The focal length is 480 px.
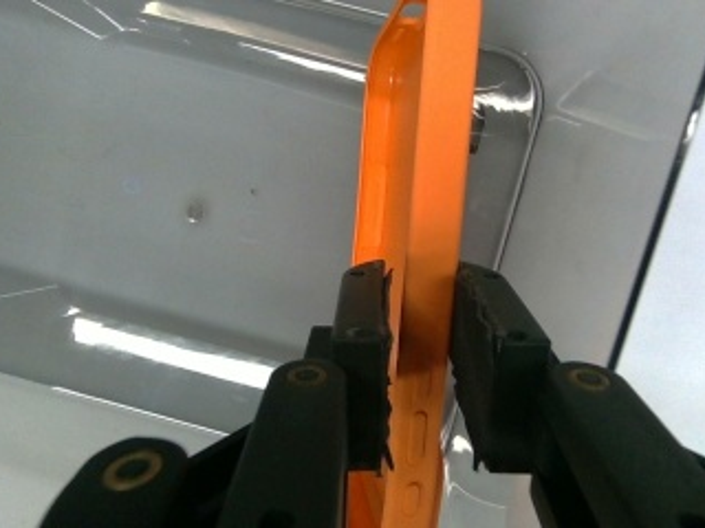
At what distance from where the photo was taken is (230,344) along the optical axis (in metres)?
0.186

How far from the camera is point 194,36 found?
0.174 metres

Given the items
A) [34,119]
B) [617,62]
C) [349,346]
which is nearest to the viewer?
[349,346]

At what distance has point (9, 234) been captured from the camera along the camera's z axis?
7.45 inches

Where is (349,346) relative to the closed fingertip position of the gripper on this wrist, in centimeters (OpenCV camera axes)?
(-1.4, 0.6, -3.9)

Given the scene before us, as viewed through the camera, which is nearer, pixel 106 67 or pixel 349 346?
pixel 349 346

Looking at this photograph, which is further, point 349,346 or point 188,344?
point 188,344

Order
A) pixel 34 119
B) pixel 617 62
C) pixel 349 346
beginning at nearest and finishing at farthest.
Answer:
pixel 349 346 < pixel 617 62 < pixel 34 119

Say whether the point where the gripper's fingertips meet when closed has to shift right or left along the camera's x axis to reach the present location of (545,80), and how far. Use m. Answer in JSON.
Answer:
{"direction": "right", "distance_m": 0.054}

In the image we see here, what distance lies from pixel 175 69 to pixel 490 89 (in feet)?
0.373

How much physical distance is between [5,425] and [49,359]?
0.036 meters

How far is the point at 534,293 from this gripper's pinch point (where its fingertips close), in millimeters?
82

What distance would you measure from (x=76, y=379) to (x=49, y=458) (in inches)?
1.46

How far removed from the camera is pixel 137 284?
0.612ft

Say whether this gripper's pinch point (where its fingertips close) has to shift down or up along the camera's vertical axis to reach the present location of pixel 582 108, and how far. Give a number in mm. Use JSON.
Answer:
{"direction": "up", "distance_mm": 61}

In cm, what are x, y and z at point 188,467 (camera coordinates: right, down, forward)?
(-1.9, 2.4, 5.7)

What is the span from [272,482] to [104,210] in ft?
0.540

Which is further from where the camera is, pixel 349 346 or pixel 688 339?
pixel 688 339

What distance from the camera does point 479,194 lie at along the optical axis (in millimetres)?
171

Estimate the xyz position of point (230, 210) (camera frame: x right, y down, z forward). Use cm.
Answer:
(-4.5, -2.0, 18.0)

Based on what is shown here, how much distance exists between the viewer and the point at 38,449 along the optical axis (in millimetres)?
200

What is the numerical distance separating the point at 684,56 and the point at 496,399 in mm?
158

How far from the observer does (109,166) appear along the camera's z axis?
0.182m

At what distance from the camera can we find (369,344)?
7.3 centimetres

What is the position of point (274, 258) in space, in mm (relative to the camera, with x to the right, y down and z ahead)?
(-29, -2, 180)

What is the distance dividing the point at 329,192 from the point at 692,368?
0.149m

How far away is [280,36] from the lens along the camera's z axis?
0.561 feet
